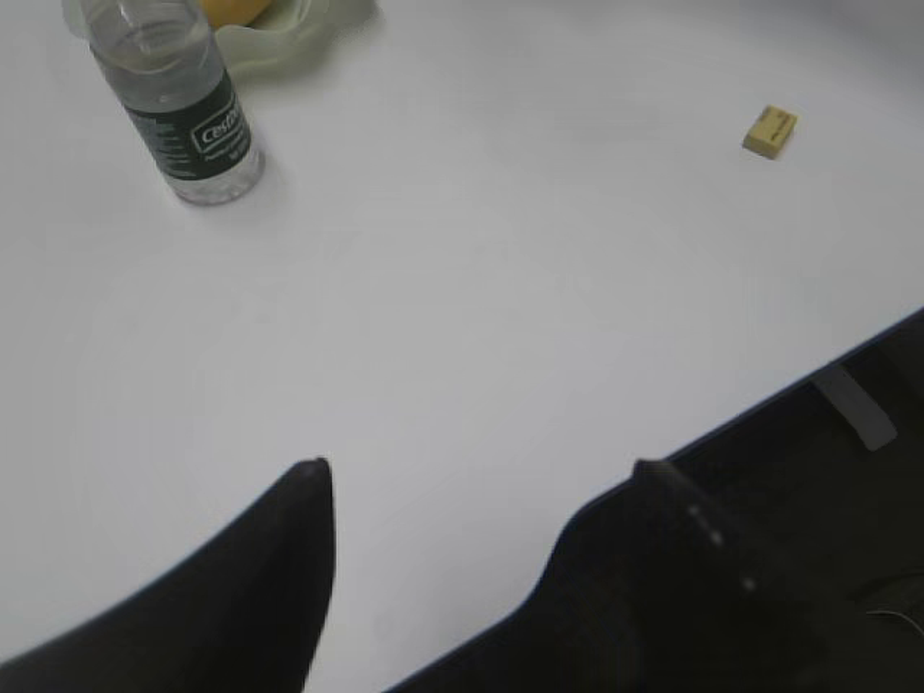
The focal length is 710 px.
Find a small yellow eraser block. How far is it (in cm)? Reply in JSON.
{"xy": [771, 130], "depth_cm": 43.9}
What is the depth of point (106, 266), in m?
0.41
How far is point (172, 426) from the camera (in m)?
0.36
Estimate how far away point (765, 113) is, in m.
0.45
